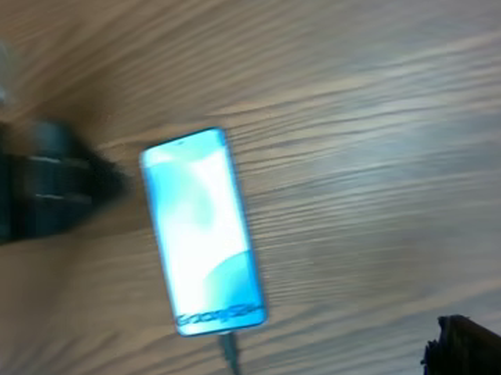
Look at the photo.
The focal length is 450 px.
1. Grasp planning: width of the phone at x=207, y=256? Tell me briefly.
From the image, the width of the phone at x=207, y=256 is estimated at 7.6 centimetres.
